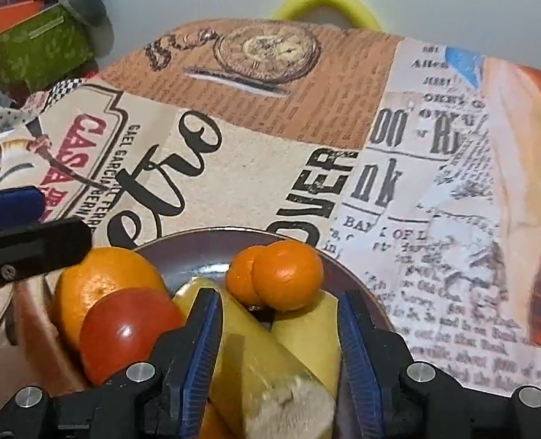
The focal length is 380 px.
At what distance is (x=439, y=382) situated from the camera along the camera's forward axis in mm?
72

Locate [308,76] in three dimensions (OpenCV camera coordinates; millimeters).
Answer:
(44, -164, 414)

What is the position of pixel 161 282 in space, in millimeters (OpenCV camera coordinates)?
(-58, 34, 194)

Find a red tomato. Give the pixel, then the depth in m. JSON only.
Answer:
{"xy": [124, 333], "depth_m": 0.130}

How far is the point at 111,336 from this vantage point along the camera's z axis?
0.131 m

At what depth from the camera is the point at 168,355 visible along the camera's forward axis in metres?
0.086

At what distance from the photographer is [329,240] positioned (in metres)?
0.266

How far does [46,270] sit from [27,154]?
0.287 m

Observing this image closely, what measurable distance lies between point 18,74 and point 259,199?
1313 millimetres

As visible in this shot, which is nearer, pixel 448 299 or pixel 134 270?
pixel 134 270

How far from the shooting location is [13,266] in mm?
99

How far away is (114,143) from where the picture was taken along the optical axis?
1.180ft

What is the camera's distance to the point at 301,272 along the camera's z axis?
17.3cm

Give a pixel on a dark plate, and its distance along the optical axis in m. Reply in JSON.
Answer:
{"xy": [189, 248], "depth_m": 0.236}

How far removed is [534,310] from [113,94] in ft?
1.491

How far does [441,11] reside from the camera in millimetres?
937

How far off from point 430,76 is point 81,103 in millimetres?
392

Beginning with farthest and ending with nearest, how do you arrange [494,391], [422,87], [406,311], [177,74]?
[177,74], [422,87], [406,311], [494,391]

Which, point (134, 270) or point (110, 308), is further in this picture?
point (134, 270)

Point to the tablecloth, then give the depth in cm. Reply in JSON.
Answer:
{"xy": [473, 196], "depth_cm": 25.9}
